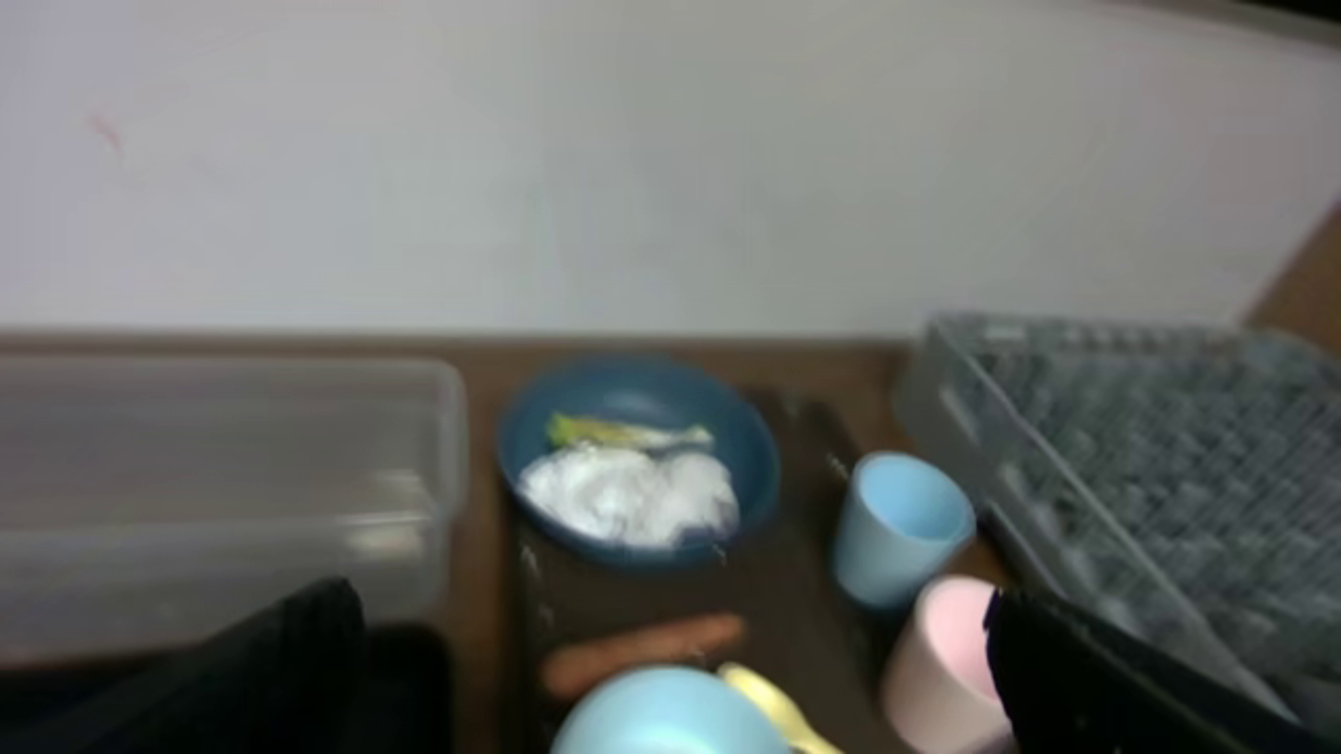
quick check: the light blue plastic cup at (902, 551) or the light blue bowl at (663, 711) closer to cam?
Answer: light blue bowl
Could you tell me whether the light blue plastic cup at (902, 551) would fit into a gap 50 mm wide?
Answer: No.
